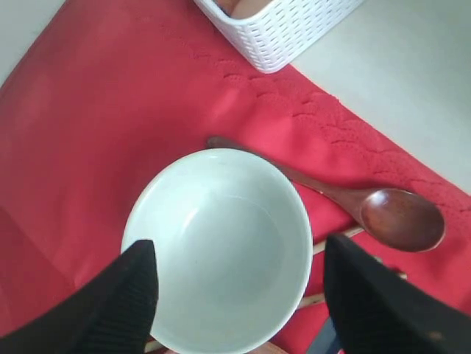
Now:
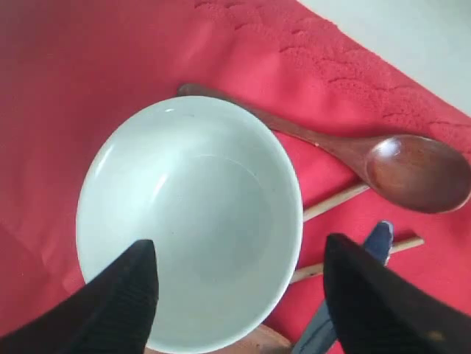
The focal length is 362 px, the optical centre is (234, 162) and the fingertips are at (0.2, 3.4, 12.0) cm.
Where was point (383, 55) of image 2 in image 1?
[374, 125]
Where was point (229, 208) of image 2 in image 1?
[247, 242]
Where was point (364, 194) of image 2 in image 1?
[359, 235]
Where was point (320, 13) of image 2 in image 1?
[325, 90]
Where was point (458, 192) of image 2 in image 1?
[433, 235]
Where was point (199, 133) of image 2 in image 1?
[226, 178]
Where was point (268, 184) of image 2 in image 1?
[281, 222]
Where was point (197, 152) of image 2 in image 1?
[223, 193]
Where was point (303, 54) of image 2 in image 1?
[311, 120]
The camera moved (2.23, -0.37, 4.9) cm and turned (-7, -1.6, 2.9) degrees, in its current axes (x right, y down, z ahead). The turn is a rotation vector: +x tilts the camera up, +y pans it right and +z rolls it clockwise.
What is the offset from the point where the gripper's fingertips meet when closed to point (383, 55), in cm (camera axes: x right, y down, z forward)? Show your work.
In image 1: (374, 125)
Lens distortion: small, but the parallax is too slight for a reliable depth
Depth ~ 21.5 cm
Right of the camera = (x - centre x) * depth / focal length = (383 - 234) * 21.5 / 362 = 8.8 cm
Down from the camera = (y - centre y) * depth / focal length = (55 - 162) * 21.5 / 362 = -6.4 cm
From the fingertips = (right, down, depth) - fingertips = (8.8, -6.4, 21.5) - (0.2, 3.4, 12.0) = (8.6, -9.8, 9.5) cm
Is that point where the fingertips would close? no
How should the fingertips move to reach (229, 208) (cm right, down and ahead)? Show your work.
In image 1: (247, 242)
Lens distortion: small
Without the rotation = (247, 242) rotated by (7, 1.6, -2.9) degrees = (260, 196)
Parallax in x = 260 - 229 = 31 px
Pixels from centre = 260 - 234 = 26 px
Depth = (focal length * move right - pixels from centre * move ahead) / parallax = (362 * 2.23 - 26 * 4.9) / 31 = (807.26 - 127.4) / 31 = 679.86 / 31 = 21.9 cm
Right of the camera = (x - centre x) * depth / focal length = (229 - 234) * 21.9 / 362 = -0.3 cm
Down from the camera = (y - centre y) * depth / focal length = (208 - 162) * 21.9 / 362 = 2.8 cm
From the fingertips = (right, down, depth) - fingertips = (-0.3, 2.8, 21.9) - (0.2, 3.4, 12.0) = (-0.5, -0.6, 9.9) cm
Is that point where the fingertips would close? no
